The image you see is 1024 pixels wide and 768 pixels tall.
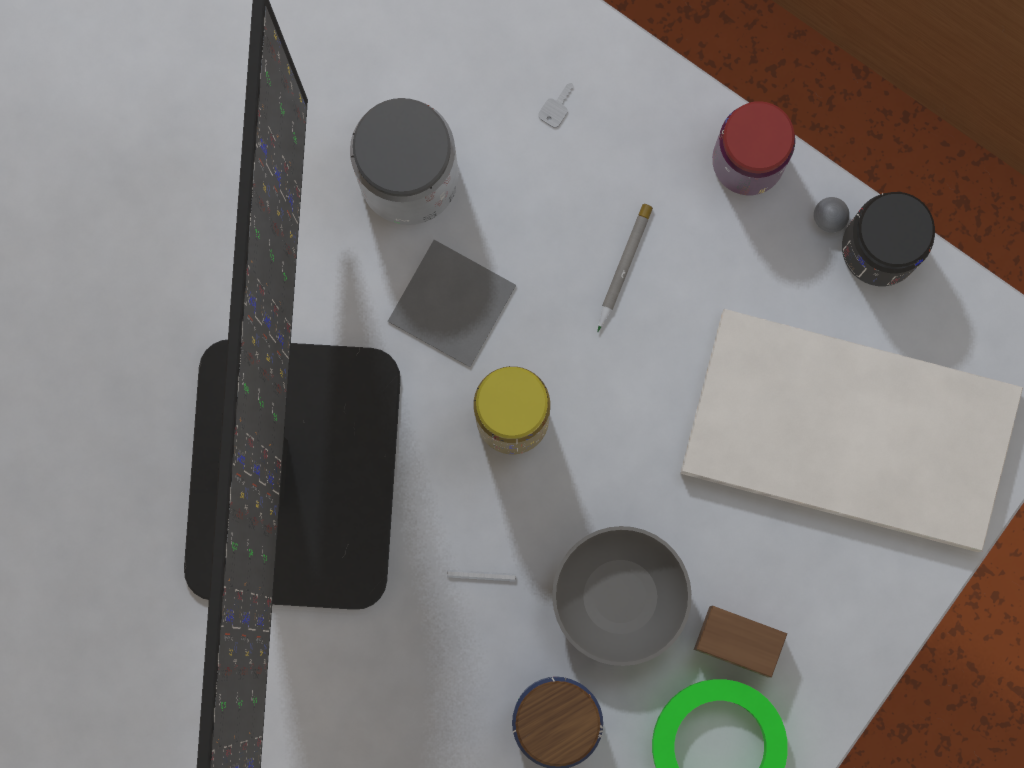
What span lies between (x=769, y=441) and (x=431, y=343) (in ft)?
0.969

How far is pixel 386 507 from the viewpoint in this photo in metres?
2.285

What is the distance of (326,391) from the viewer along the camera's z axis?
229.5 cm

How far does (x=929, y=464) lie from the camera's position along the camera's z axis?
2271mm

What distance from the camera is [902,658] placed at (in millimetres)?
2280

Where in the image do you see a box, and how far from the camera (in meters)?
(852, 430), 2.274 meters

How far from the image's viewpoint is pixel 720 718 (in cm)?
227.6

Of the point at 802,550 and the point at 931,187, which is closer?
the point at 802,550

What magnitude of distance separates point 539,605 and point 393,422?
19.6 cm

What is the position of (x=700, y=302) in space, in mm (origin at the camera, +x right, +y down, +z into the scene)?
(159, -69, 2311)

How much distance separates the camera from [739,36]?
3.088 meters

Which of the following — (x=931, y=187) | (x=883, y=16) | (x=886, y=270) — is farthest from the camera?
(x=931, y=187)

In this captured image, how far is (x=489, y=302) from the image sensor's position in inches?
90.85

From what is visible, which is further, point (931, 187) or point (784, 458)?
point (931, 187)

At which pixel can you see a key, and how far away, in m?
(555, 108), 2.325 m

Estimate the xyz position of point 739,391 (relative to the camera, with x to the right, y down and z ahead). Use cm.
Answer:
(19.0, 0.6, 227.8)

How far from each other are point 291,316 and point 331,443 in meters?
0.177

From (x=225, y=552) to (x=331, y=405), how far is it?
511 millimetres

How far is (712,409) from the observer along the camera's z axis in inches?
89.63
